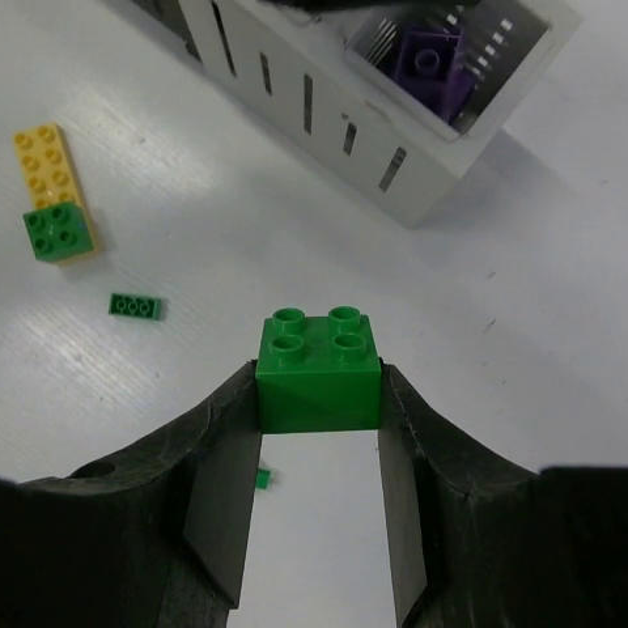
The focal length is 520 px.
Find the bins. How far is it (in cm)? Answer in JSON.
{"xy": [302, 98], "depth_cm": 29.6}
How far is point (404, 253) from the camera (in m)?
0.378
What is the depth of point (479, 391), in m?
0.376
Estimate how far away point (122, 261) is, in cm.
36.3
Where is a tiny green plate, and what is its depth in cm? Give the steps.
Pixel: (136, 305)
Endpoints: (110, 303), (162, 309)
Apparent span = sqrt((162 - 110)^2 + (309 - 303)^2) = 52 px
Actual span: about 3.7 cm
Depth = focal length * actual span / apparent span = 520 * 3.7 / 52 = 37.0 cm
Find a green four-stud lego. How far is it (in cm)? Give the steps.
Pixel: (318, 366)
Endpoints: (255, 372), (379, 367)
Apparent span = sqrt((379 - 255)^2 + (372 - 367)^2) = 124 px
Actual span: about 3.1 cm
Depth = focal length * actual span / apparent span = 520 * 3.1 / 124 = 13.0 cm
